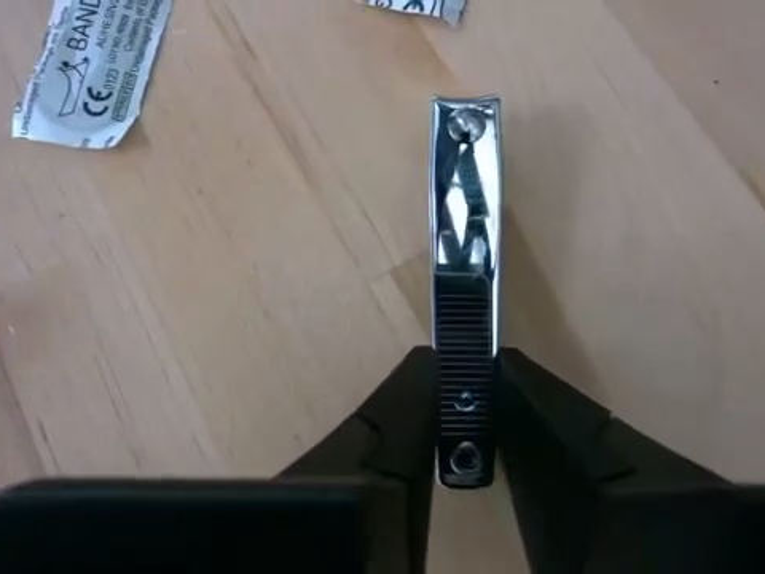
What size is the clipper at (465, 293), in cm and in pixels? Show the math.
Physical size ≈ 7.2 cm
Opposite edges: (465, 99), (465, 487)
Size in the image = 487 − 99 = 388 px
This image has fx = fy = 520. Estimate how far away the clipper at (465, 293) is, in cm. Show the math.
Depth = focal length × physical size ÷ size in the image = 520 × 7.2 ÷ 388 = 9.6 cm
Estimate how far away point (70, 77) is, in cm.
11.0
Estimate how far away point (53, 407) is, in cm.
9.8
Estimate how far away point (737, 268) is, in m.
0.102
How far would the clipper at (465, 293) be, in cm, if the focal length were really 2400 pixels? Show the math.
Depth = focal length × physical size ÷ size in the image = 2400 × 7.2 ÷ 388 = 44.5 cm
